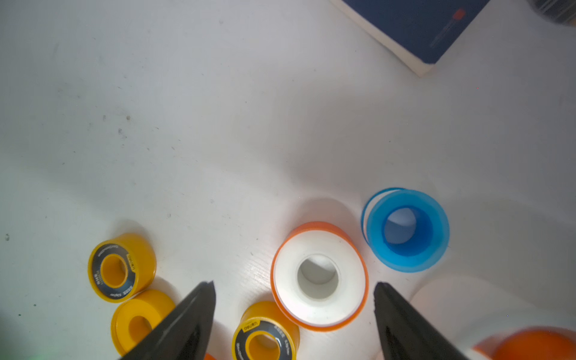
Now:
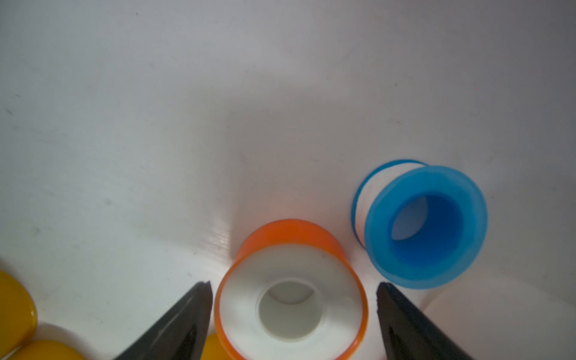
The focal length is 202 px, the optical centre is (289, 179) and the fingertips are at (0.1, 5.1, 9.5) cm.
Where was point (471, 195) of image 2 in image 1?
[436, 210]
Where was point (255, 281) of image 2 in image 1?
[296, 254]
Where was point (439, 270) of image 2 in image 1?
[418, 260]
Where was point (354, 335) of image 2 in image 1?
[360, 301]
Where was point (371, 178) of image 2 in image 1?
[373, 198]
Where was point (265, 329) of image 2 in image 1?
[300, 290]
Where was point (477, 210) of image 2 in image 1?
[442, 220]
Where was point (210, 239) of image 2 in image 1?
[267, 230]
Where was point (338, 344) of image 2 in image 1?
[348, 307]
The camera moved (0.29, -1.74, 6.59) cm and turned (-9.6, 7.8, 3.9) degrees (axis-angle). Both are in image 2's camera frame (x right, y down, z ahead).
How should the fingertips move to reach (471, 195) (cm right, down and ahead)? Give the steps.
In image 1: (436, 210)
Lens distortion: small
Corrected for the turn = (436, 210) rotated by (9.6, -7.8, -3.9) degrees = (397, 166)
Disparity in x = 397 - 471 = -74 px
Pixels from centre = 397 - 289 = 108 px
Depth = (focal length × move right - pixels from centre × move ahead) / disparity = (202 × 0.29 - 108 × 6.59) / (-74) = (58.58 - 711.72) / (-74) = -653.14 / (-74) = 8.8 cm
Right of the camera = (x - centre x) × depth / focal length = (471 - 289) × 8.8 / 202 = 7.9 cm
Down from the camera = (y - centre y) × depth / focal length = (195 - 179) × 8.8 / 202 = 0.7 cm
Offset = (right, down, depth) - fingertips = (7.9, 0.7, 8.8) - (0.1, 5.1, 9.5) = (7.8, -4.4, -0.7) cm
Between the fingers? no
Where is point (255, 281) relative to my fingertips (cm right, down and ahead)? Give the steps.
In image 1: (296, 254)
Lens distortion: small
Corrected for the turn = (296, 254) rotated by (9.6, -7.8, -3.9) degrees = (272, 218)
Disparity in y = 218 - 281 = -63 px
Pixels from centre = 218 - 179 = 39 px
Depth = (focal length × move down - pixels from centre × move ahead) / disparity = (202 × (-1.74) - 39 × 6.59) / (-63) = (-351.48 - 257.01) / (-63) = -608.49 / (-63) = 9.7 cm
Right of the camera ≈ -1.6 cm
Down from the camera ≈ 4.6 cm
Offset = (right, down, depth) - fingertips = (-1.6, 4.6, 9.7) - (0.1, 5.1, 9.5) = (-1.7, -0.5, 0.2) cm
Between the fingers? yes
